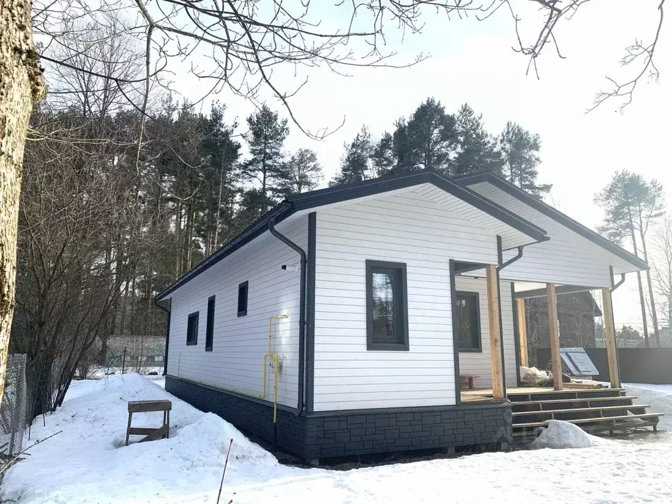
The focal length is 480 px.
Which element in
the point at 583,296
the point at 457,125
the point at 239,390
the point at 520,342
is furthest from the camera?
the point at 457,125

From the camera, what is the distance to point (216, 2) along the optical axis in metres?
3.00

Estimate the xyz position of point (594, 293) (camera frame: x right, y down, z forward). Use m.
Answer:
(17.11, 2.72, 31.83)

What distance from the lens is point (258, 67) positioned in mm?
3324

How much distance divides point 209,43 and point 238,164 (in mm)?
23553

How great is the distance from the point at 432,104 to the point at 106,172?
64.8 feet

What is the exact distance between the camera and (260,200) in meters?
25.3

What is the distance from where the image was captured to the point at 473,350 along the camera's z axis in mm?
10305

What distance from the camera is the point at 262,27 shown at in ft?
9.93

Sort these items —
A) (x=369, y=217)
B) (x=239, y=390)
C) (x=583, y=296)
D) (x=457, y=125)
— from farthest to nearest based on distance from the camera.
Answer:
(x=457, y=125) → (x=583, y=296) → (x=239, y=390) → (x=369, y=217)

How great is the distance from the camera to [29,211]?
8922 mm

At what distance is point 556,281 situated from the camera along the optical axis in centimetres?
966

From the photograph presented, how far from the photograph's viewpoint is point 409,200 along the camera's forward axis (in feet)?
24.5

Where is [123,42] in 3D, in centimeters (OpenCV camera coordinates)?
(-198, -195, 448)

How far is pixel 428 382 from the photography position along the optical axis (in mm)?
7012

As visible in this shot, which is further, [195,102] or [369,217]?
[369,217]

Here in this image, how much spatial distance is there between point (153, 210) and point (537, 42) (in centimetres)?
1078

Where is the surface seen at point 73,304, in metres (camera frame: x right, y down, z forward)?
(-5.57, 1.11, 10.21)

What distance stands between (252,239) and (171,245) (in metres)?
15.3

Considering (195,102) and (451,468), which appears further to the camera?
(451,468)

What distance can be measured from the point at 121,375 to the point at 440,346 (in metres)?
15.8

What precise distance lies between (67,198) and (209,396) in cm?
488

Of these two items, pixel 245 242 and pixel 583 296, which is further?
pixel 583 296
